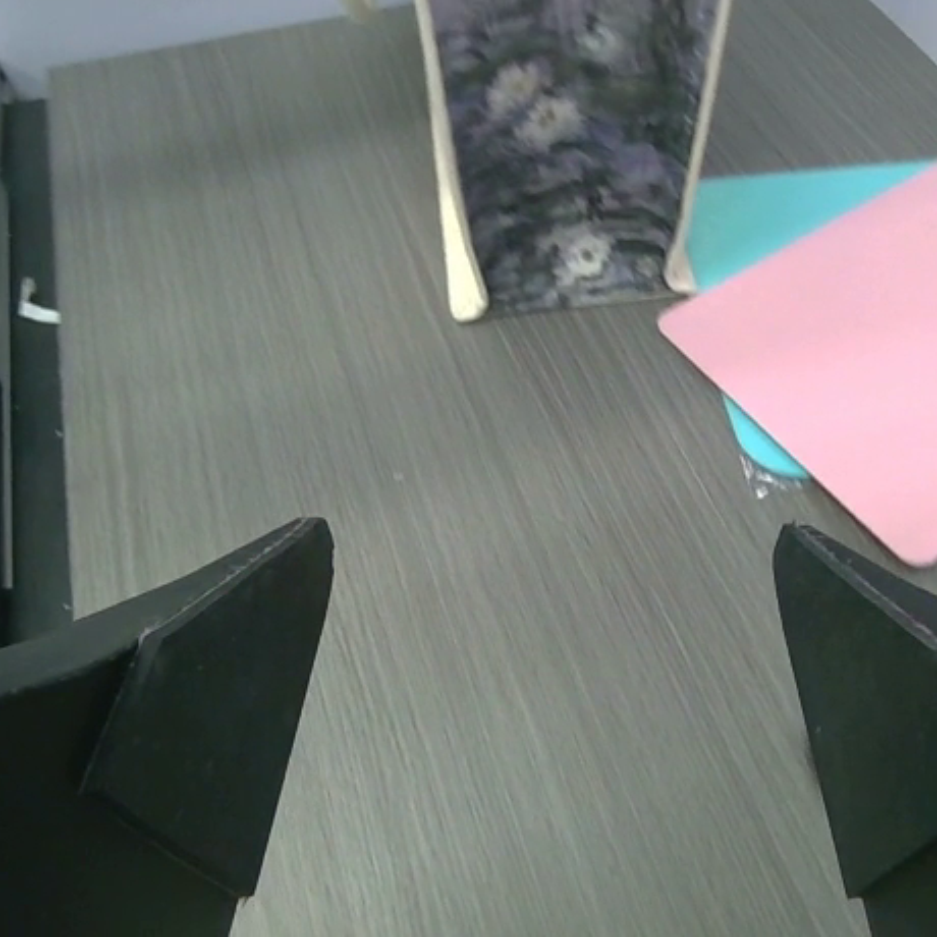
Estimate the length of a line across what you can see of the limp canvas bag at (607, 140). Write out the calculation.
Real size ~ 14.2 cm
Edge pixels: (434, 140), (705, 140)
Apparent size = 705 - 434 = 271 px
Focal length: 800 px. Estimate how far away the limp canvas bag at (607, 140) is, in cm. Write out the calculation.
Depth = focal length * real size / apparent size = 800 * 14.2 / 271 = 41.9 cm
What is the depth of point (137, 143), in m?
0.593
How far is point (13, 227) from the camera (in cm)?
56.2
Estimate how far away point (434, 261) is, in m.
0.533
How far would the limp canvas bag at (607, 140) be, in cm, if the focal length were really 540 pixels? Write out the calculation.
Depth = focal length * real size / apparent size = 540 * 14.2 / 271 = 28.3 cm
